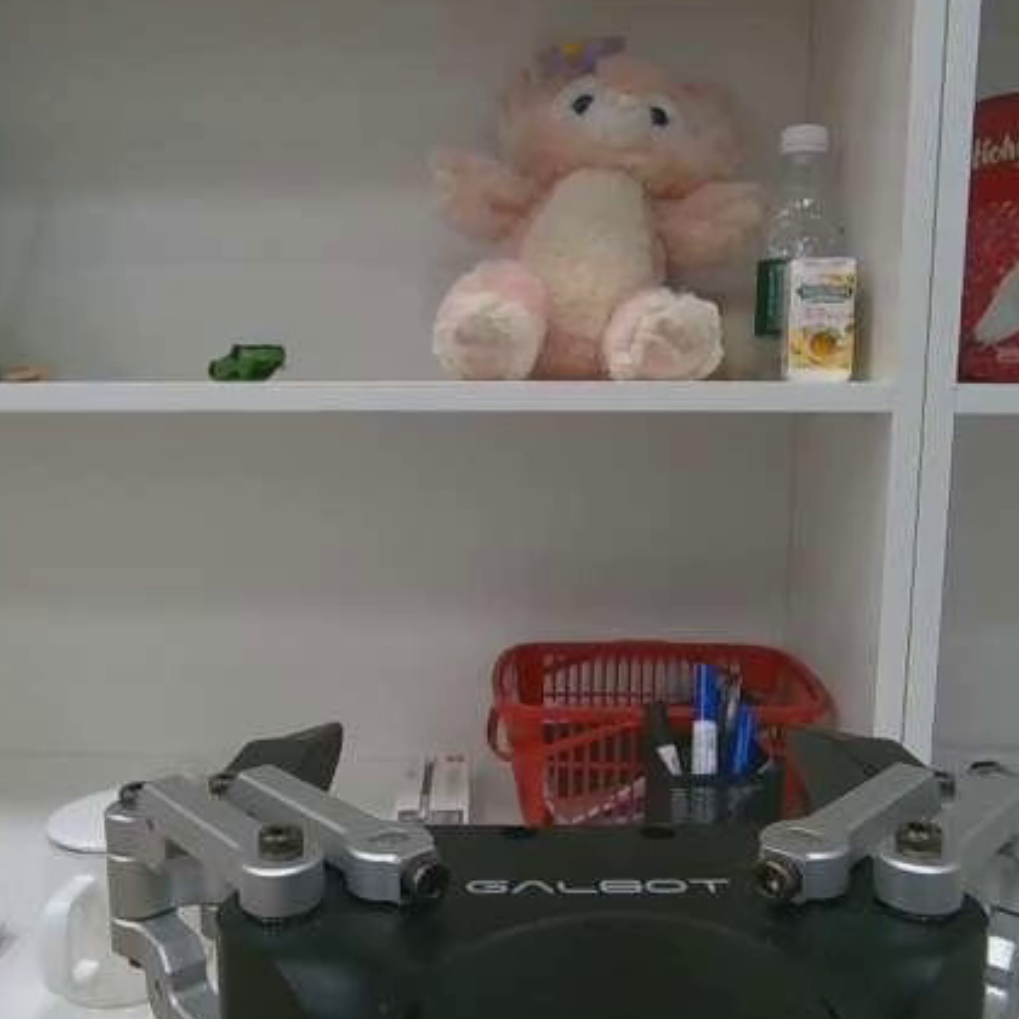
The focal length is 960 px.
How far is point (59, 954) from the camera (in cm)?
49.9
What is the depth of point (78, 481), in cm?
86.5
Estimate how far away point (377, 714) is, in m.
0.89
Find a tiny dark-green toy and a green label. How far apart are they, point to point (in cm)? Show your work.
Tiny dark-green toy: at (246, 362), depth ~ 73.0 cm
Green label: at (770, 299), depth ~ 68.9 cm
Difference in the image plane ~ 39.2 cm
Depth difference = 73.0 - 68.9 = 4.1 cm
Straight-line distance = sqrt(difference in the image plane**2 + depth difference**2) = sqrt(39.2**2 + 4.1**2) = 39.4 cm
